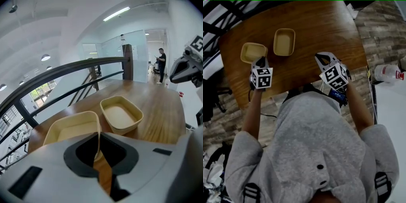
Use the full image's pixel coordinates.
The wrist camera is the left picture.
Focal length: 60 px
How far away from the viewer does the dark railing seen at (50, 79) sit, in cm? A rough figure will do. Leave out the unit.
36
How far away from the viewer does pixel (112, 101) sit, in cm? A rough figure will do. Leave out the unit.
30
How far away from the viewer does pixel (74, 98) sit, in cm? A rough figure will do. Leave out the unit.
202
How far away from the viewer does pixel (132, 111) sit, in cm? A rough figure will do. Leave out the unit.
23
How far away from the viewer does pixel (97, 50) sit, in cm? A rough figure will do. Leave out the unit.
305
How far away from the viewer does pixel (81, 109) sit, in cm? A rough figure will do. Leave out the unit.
34
